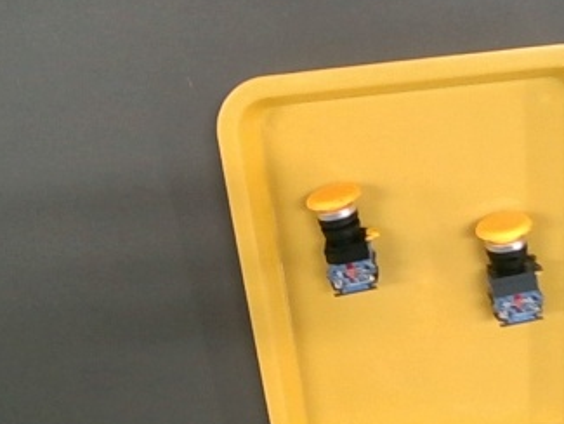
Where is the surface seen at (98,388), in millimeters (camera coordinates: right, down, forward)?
(-159, 153, 584)

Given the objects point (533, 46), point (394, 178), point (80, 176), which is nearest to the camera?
point (533, 46)

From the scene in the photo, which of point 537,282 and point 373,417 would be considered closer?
point 537,282

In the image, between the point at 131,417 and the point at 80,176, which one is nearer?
the point at 80,176

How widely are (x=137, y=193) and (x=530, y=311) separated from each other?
30.7 cm

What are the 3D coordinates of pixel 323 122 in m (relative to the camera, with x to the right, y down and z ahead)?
(0.030, -0.063, 0.485)

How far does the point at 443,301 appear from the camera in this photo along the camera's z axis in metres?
0.513

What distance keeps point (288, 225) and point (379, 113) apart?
0.107 meters

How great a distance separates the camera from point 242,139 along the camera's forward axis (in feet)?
1.547

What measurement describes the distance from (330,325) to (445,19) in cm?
24.4

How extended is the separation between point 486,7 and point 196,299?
30.7 centimetres

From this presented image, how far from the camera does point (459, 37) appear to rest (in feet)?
1.497

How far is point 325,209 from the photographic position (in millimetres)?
466

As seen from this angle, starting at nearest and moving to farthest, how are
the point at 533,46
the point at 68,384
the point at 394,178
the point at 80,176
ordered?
the point at 533,46 → the point at 394,178 → the point at 80,176 → the point at 68,384

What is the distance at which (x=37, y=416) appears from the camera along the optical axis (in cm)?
60.2

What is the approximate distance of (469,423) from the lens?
1.777 ft

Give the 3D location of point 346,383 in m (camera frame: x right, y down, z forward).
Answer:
(0.053, 0.142, 0.546)

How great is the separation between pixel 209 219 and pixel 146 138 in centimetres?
7.6

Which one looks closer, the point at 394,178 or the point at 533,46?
the point at 533,46

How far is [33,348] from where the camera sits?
1.906ft

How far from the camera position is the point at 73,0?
0.488 meters

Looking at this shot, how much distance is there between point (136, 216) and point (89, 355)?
0.136m

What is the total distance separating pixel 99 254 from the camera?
0.545m
